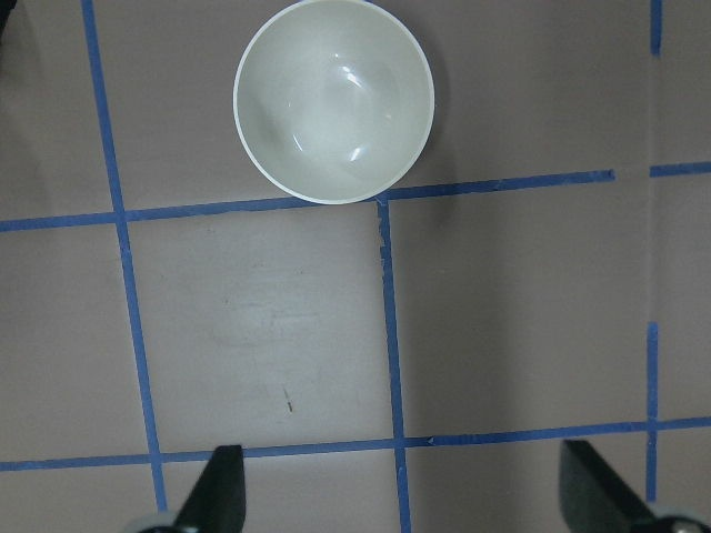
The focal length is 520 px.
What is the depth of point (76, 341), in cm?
49.2
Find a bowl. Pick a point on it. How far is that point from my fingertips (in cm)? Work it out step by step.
Where the fingertips would meet: pixel (398, 453), depth ≈ 16.0 cm
Bowl: pixel (334, 93), depth ≈ 44.7 cm
Forward = object depth − fingertip depth = 44.7 − 16.0 = 28.7 cm
Right of the fingertips ≈ -3.3 cm
Down from the fingertips ≈ -20.9 cm
Distance = √(forward² + right² + down²) = √(28.7² + (-3.3)² + (-20.9)²) = 35.7 cm
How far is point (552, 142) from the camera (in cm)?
45.1
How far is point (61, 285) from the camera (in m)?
0.484
